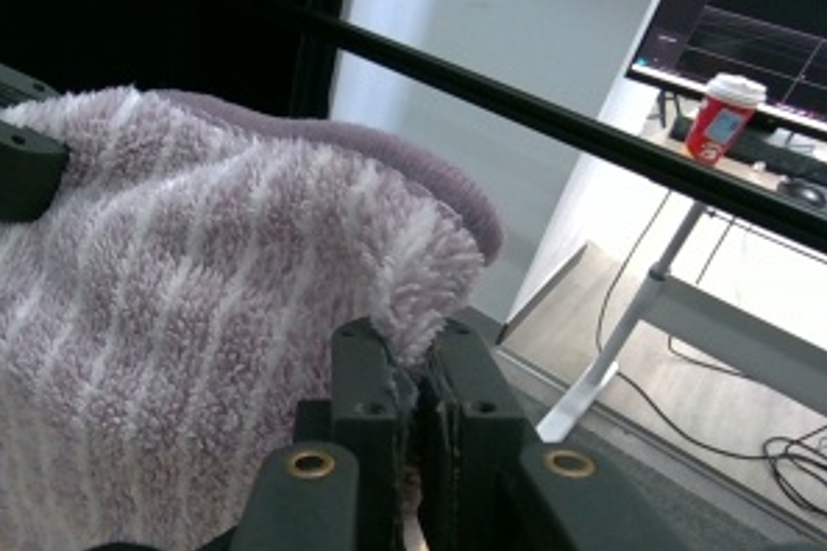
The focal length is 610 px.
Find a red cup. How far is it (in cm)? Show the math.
Position in the image: (736, 96)
Edges: (702, 103), (741, 130)
Size in the image = √((741 - 702)² + (130 - 103)²) = 47 px
Real size ≈ 7.7 cm
Depth = focal length × real size / size in the image = 610 × 7.7 / 47 = 99.9 cm
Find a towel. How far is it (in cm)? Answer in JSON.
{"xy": [243, 226], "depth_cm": 11.0}
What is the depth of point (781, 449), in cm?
168.1
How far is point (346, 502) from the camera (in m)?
0.062
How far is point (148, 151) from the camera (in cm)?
12.4
